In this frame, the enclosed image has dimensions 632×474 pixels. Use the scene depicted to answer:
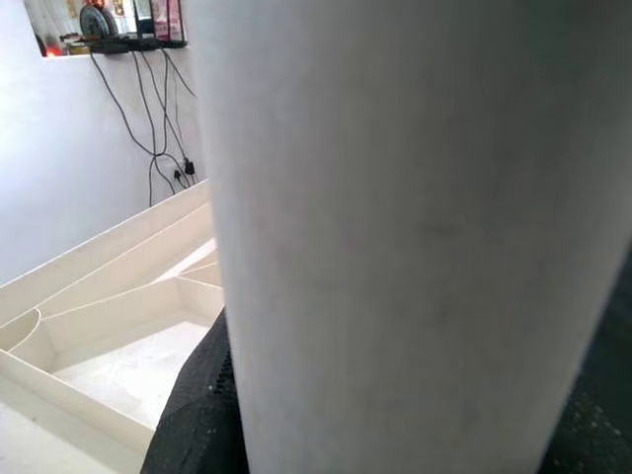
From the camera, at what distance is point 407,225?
0.046 meters

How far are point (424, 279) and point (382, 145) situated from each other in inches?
0.69

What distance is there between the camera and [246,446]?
0.210ft

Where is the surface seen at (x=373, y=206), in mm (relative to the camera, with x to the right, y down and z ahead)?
(6, -3, 45)

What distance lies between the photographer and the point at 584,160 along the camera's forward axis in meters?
0.045

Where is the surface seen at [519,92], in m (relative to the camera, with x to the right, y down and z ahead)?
(0.021, -0.015, 0.041)

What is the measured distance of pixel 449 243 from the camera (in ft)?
0.155

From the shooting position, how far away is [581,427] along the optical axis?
0.062 m

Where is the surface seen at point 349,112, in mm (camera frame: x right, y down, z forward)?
(3, -13, 41)

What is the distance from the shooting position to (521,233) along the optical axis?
0.048m

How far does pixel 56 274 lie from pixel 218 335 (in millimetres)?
284

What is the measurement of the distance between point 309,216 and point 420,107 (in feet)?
0.055

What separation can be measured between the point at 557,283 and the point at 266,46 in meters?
0.047

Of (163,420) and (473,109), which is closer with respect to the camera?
(473,109)

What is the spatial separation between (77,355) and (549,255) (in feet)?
0.928

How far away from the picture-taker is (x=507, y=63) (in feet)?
0.130

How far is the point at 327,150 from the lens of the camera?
1.69 inches

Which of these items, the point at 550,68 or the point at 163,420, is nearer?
the point at 550,68

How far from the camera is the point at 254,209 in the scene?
4.9 cm

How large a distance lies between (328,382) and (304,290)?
0.049 feet
